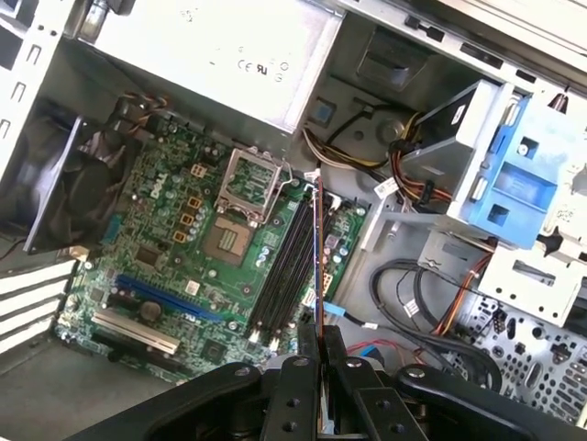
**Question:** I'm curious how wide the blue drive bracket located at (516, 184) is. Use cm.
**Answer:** about 4.5cm

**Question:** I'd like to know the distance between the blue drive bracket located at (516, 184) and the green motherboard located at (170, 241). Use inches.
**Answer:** about 11.8in

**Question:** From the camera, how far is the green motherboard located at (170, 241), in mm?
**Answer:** about 361mm

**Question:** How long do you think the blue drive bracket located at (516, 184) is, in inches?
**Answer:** about 3.2in

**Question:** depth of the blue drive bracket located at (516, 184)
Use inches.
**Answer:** about 8.6in

